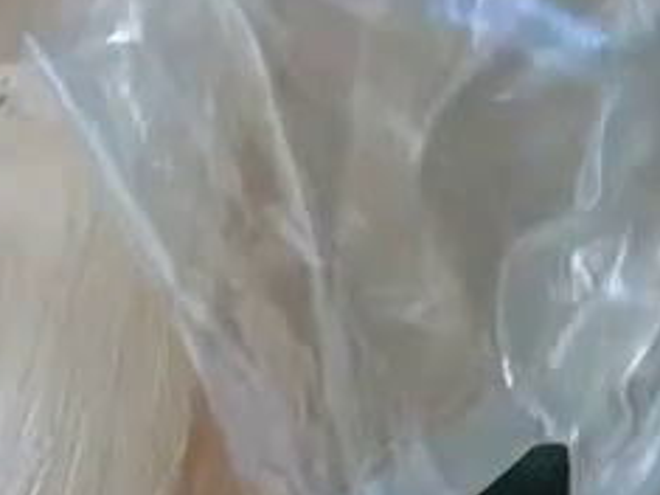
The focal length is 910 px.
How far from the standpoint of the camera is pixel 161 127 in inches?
10.11

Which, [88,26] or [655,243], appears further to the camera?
[88,26]

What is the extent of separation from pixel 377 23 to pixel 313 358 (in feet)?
0.310

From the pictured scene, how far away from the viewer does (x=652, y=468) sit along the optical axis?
14.8 centimetres

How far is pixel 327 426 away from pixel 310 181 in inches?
2.49

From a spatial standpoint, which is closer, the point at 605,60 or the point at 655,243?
the point at 655,243

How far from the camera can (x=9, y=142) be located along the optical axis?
0.282 metres

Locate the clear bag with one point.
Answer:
(473,229)

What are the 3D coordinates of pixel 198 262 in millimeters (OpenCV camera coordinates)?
(-29, 4, 225)

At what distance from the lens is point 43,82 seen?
0.951 ft

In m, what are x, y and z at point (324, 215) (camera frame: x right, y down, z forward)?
(0.000, -0.007, 0.215)

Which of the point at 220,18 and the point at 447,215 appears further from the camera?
the point at 220,18

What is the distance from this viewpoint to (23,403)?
0.738ft

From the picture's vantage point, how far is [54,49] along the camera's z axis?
0.976ft

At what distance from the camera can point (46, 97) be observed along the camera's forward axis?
0.286 meters

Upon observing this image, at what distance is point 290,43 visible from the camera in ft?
0.829

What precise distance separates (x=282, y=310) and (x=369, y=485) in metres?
0.048
